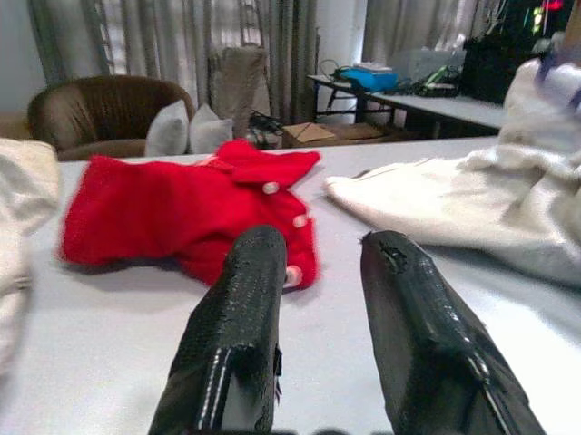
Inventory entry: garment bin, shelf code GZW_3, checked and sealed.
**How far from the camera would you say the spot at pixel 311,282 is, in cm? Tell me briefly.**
Maybe 32.2 cm.

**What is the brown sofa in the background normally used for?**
Sitting on

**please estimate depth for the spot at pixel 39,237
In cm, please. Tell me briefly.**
Estimated at 39.0 cm.

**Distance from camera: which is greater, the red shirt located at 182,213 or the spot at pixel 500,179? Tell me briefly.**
The spot at pixel 500,179 sits farther back.

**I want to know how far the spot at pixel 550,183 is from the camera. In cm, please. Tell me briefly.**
38.9 cm, roughly.

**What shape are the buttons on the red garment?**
Round

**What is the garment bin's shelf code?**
GZW_3

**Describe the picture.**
A black two-fingered gripper reaches over a white table holding red and cream-colored cloth items, with a brown sofa, curtains and a cluttered desk behind.

